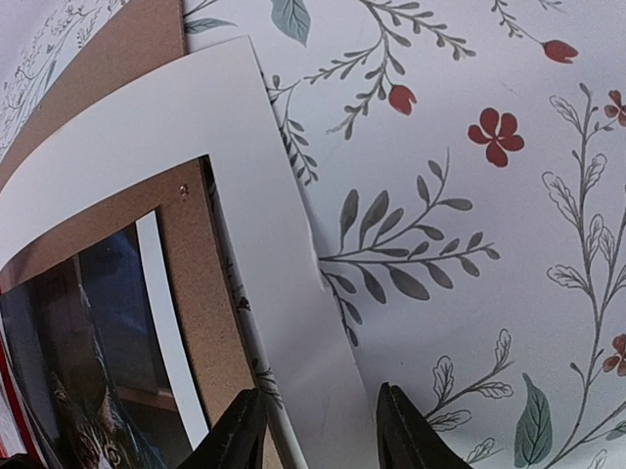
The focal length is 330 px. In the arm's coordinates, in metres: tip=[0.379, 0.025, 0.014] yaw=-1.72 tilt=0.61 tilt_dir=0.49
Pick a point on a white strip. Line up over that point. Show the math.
White strip: at (151, 249)
Spot straight below the gripper: (327, 393)
Gap right in the picture ≈ -0.078 m
Gap up in the picture ≈ 0.048 m
Picture right, in the arm's axes = (cos(yaw), sin(yaw)) = (cos(-1.72), sin(-1.72)) = (-0.149, -0.989)
Picture up, in the arm's axes = (-sin(yaw), cos(yaw)) = (0.989, -0.149)
Move = gap right * picture right + gap up * picture up = -0.078 * (-0.149, -0.989) + 0.048 * (0.989, -0.149) = (0.059, 0.070) m
Goal = tip + move = (0.379, 0.025) + (0.059, 0.070) = (0.438, 0.095) m
Distance to move = sqrt(0.059^2 + 0.070^2) = 0.092 m
Already lined up (within 0.02 m)? 0.092 >= 0.02, so no
